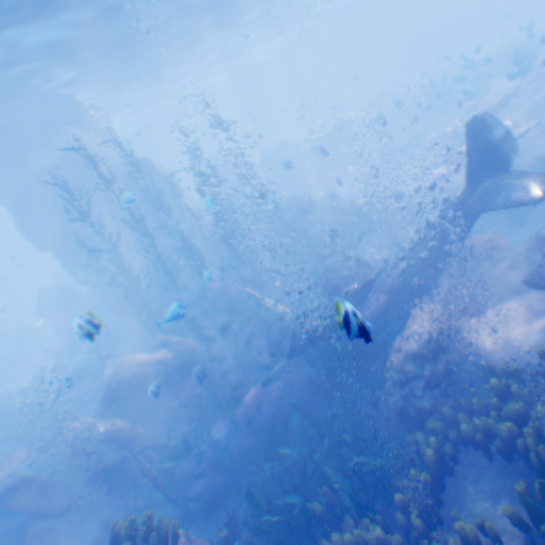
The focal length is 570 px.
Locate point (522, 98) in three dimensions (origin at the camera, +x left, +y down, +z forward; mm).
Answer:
(-12310, -8470, 25399)

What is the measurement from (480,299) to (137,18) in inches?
824

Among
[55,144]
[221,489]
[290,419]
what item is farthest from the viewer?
[55,144]

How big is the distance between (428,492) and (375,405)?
2597mm

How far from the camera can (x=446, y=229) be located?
42.8 feet

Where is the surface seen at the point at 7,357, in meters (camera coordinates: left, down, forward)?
(16.43, 4.81, 41.68)

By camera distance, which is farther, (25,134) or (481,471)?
(25,134)

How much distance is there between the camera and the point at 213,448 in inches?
481

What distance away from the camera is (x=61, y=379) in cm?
1349

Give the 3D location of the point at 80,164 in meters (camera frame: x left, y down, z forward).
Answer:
(9.46, -5.73, 30.19)

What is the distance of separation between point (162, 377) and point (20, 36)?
1333cm

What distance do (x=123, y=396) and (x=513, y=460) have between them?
11.7 meters

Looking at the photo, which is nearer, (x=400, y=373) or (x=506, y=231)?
(x=400, y=373)

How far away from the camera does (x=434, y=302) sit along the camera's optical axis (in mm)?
11797

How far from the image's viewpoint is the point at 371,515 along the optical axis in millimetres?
9032

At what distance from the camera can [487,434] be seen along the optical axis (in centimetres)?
880

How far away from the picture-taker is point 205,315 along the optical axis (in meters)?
17.1

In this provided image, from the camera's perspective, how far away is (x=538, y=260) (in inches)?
429

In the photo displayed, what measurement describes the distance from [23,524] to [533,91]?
2481cm

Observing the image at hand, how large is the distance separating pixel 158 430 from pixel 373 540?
10.4 metres

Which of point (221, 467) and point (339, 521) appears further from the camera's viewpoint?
point (221, 467)

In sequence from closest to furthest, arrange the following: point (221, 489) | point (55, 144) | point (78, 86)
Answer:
point (221, 489), point (55, 144), point (78, 86)

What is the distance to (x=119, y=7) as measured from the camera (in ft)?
74.7
